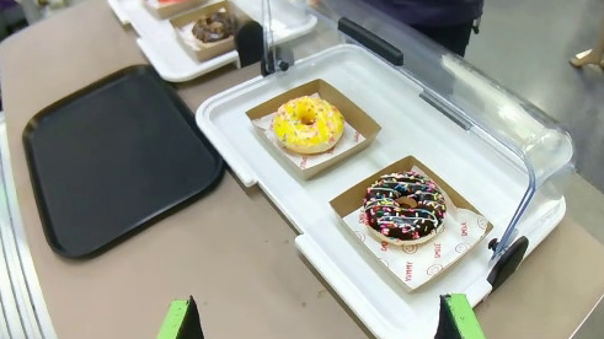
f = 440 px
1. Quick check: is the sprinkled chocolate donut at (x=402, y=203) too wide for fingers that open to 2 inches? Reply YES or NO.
YES.
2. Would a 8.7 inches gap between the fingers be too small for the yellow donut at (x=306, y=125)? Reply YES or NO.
NO.
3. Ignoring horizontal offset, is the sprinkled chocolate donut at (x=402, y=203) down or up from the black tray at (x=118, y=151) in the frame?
Down.
